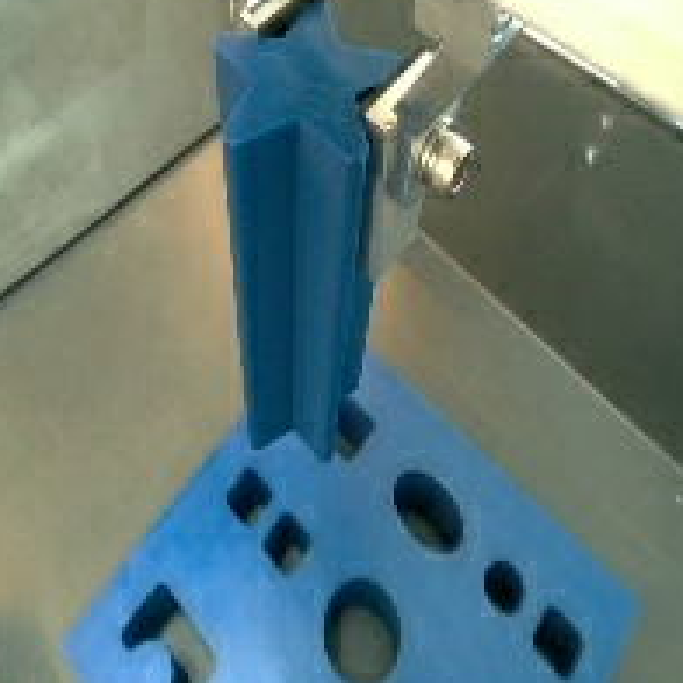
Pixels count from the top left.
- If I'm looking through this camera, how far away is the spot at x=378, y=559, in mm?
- 330 millimetres.
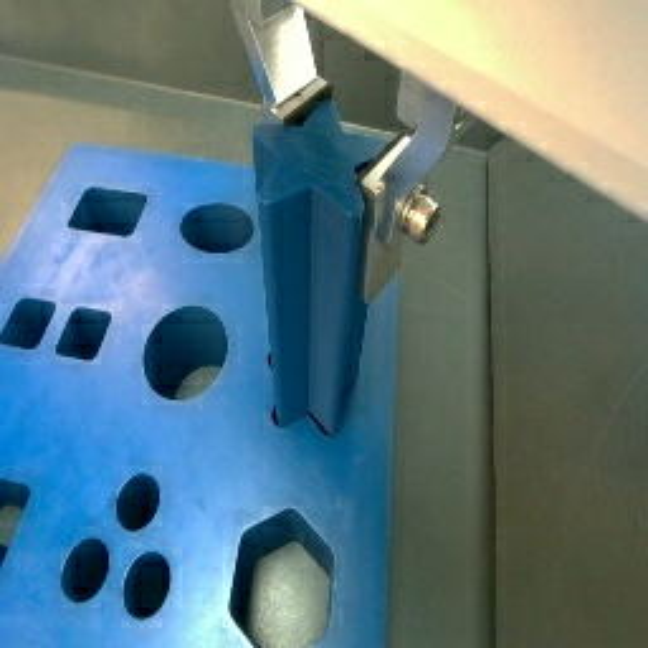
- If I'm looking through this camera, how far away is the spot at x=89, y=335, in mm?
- 229 millimetres.
